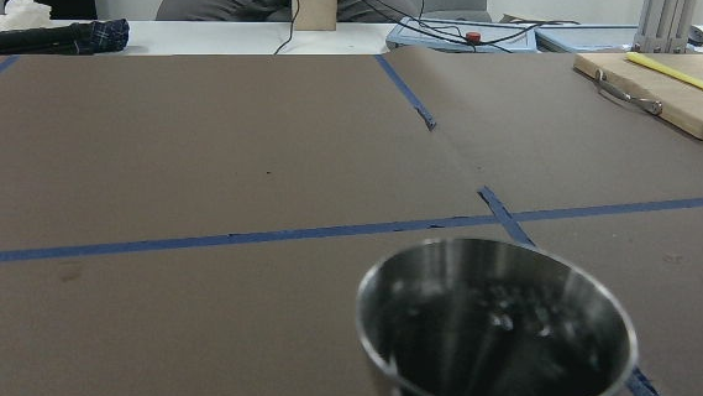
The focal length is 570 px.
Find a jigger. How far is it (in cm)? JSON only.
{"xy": [492, 340], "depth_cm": 17.7}
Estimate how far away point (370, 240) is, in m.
0.332
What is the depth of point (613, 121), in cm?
54.1
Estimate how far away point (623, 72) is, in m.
0.635
